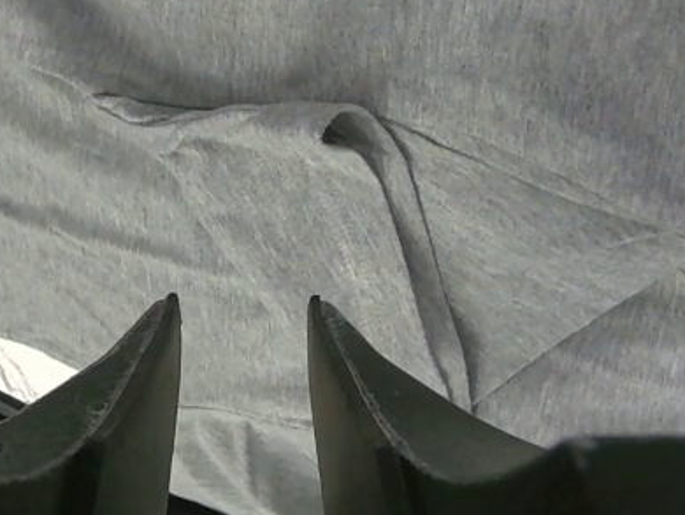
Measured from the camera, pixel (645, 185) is 0.215 meters away.
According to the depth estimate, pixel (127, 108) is 0.225 meters from the camera.
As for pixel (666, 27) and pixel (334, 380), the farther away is pixel (666, 27).
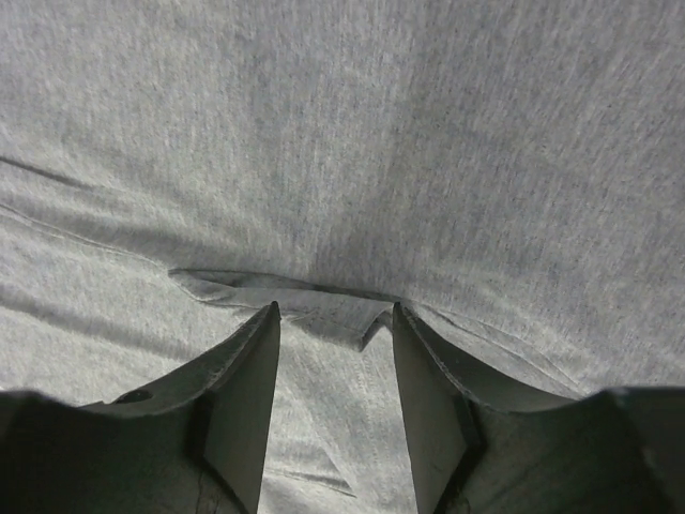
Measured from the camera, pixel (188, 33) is 0.139 meters away.
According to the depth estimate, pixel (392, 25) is 0.126 meters from the camera.
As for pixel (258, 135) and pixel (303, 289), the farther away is pixel (303, 289).
